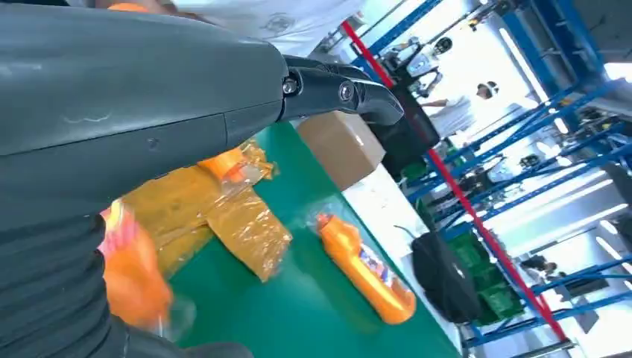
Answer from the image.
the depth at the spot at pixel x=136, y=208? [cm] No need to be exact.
39 centimeters
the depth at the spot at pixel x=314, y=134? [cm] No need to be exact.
86 centimeters
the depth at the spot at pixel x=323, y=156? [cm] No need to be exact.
86 centimeters
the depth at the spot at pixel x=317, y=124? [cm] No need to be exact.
85 centimeters
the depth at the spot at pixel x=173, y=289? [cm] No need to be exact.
37 centimeters
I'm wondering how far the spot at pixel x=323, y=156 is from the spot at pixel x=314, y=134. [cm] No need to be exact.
7 centimeters
